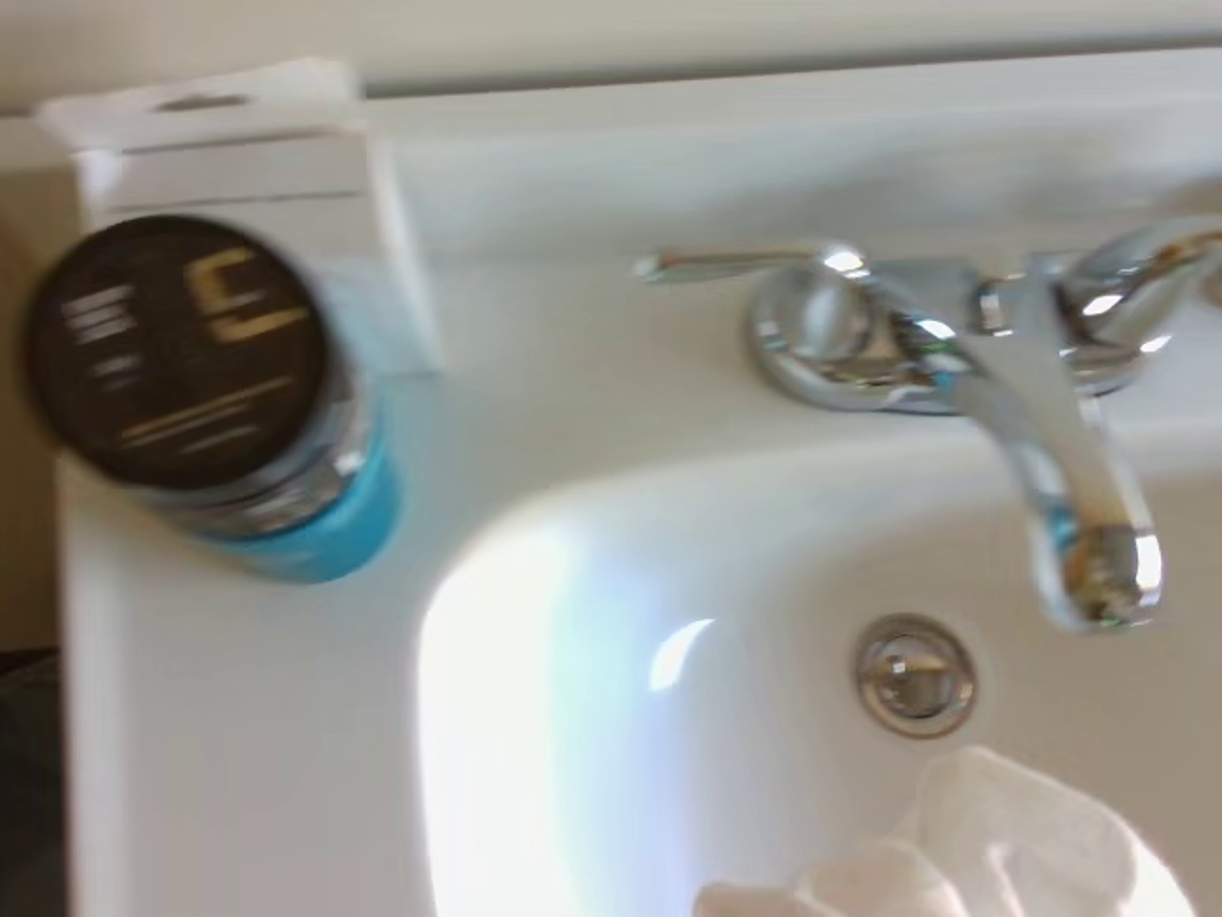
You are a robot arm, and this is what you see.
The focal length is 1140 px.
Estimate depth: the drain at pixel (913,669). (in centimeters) 47.7 cm
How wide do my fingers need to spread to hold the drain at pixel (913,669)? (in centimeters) 5.1 cm
